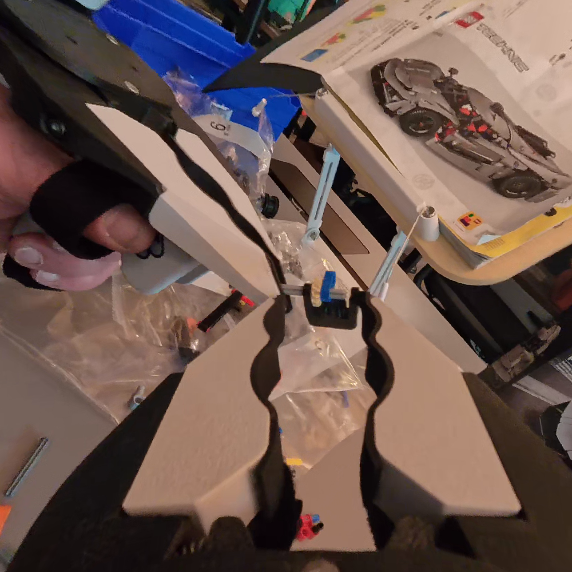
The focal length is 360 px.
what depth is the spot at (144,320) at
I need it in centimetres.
Around 30.1 centimetres
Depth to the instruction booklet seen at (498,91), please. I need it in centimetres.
Around 35.7 centimetres
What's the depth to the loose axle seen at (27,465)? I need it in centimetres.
Around 19.6 centimetres
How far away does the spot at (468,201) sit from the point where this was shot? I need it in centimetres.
Around 30.9 centimetres
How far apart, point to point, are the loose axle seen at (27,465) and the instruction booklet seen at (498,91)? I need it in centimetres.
Around 47.5 centimetres
